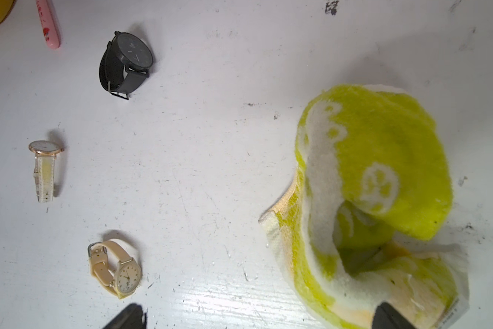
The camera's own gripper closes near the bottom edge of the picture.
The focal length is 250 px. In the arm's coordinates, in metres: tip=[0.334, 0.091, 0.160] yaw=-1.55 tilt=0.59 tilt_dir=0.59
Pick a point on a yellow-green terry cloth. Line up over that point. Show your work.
Yellow-green terry cloth: at (370, 188)
Going straight down, the gripper lands at: (313, 236)
Error right in the image ≈ 0.041 m
Error up in the image ≈ 0.046 m
Image right, in the arm's axes = (cos(yaw), sin(yaw)) = (cos(-1.55), sin(-1.55)) = (0.021, -1.000)
Image up, in the arm's axes = (-sin(yaw), cos(yaw)) = (1.000, 0.021)
Move = error right × image right + error up × image up = 0.041 × (0.021, -1.000) + 0.046 × (1.000, 0.021) = (0.047, -0.040) m
Goal = tip + move = (0.334, 0.091) + (0.047, -0.040) = (0.381, 0.051) m
Length of the move = √(0.047² + (-0.040)²) = 0.062 m
Lined up to begin with (within 0.02 m)? 0.062 ≥ 0.02, so no
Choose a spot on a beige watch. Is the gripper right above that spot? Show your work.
Beige watch: at (120, 282)
Going straight down, the gripper lands at: (313, 236)
Error right in the image ≈ -0.203 m
Error up in the image ≈ -0.058 m
Image right, in the arm's axes = (cos(yaw), sin(yaw)) = (cos(-1.55), sin(-1.55)) = (0.021, -1.000)
Image up, in the arm's axes = (-sin(yaw), cos(yaw)) = (1.000, 0.021)
Move = error right × image right + error up × image up = -0.203 × (0.021, -1.000) + (-0.058) × (1.000, 0.021) = (-0.062, 0.202) m
Goal = tip + move = (0.334, 0.091) + (-0.062, 0.202) = (0.272, 0.293) m
Length of the move = √((-0.062)² + 0.202²) = 0.211 m
Lined up (within 0.02 m)? 0.211 ≥ 0.02, so no
